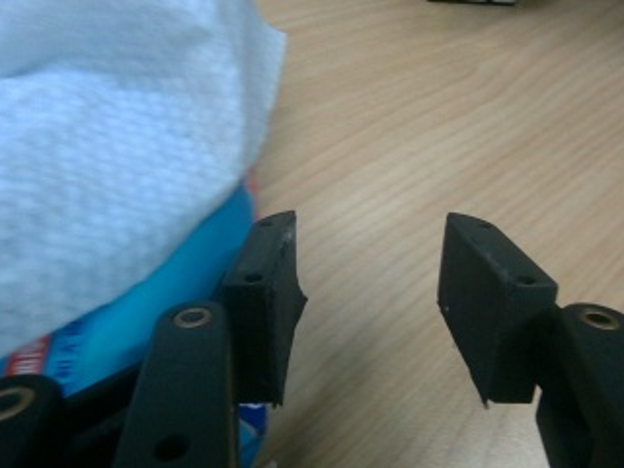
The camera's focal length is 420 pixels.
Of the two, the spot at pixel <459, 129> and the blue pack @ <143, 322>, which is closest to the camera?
blue pack @ <143, 322>
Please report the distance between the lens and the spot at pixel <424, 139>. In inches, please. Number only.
7.3
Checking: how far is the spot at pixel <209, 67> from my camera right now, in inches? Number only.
4.1
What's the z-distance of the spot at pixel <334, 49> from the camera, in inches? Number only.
8.6
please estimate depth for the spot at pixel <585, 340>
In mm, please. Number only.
62
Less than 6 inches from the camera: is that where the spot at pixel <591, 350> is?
yes
